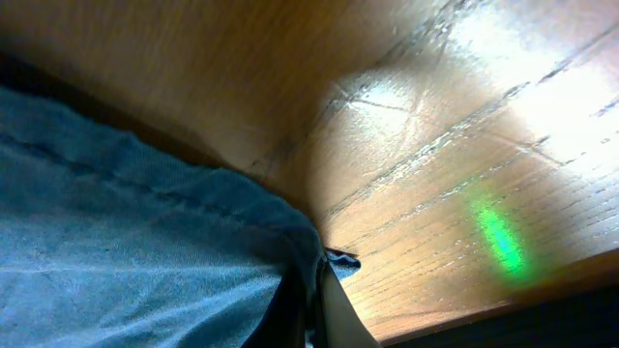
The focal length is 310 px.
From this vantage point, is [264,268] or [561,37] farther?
[264,268]

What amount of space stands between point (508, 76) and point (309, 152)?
0.035 meters

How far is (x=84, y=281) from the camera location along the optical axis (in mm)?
88

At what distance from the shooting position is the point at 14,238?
2.65 inches

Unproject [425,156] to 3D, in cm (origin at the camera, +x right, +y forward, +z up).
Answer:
(2.4, 6.3, 0.3)

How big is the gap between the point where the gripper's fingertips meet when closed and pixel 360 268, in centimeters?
1.9

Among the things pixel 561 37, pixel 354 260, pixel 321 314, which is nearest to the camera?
pixel 561 37

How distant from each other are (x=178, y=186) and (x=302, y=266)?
0.040m

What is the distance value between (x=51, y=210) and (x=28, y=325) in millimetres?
72

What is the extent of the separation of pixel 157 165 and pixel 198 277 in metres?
0.042

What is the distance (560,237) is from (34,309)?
0.536 feet

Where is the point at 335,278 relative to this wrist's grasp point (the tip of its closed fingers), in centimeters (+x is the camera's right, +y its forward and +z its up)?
(0.7, -1.5, 0.8)

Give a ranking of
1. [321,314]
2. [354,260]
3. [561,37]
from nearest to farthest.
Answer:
[561,37] → [321,314] → [354,260]

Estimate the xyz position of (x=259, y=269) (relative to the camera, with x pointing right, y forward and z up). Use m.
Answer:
(-0.013, 0.085, -0.026)

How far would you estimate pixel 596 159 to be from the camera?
0.066 metres

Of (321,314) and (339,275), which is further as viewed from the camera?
(339,275)

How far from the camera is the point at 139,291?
0.093 meters

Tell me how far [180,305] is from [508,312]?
15.4cm

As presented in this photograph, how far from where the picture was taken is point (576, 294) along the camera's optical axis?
13.6 centimetres

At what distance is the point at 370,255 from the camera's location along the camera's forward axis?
0.315ft

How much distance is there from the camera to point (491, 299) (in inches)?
5.35

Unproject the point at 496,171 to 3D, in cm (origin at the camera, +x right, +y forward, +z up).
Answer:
(4.1, 6.7, 0.0)

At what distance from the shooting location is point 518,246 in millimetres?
96

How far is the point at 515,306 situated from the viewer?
0.146 m

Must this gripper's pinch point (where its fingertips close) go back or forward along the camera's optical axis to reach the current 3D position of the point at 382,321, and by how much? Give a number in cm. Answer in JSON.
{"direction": "forward", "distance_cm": 6.0}

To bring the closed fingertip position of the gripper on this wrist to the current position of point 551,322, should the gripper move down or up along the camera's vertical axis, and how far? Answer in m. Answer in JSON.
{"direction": "down", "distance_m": 0.033}
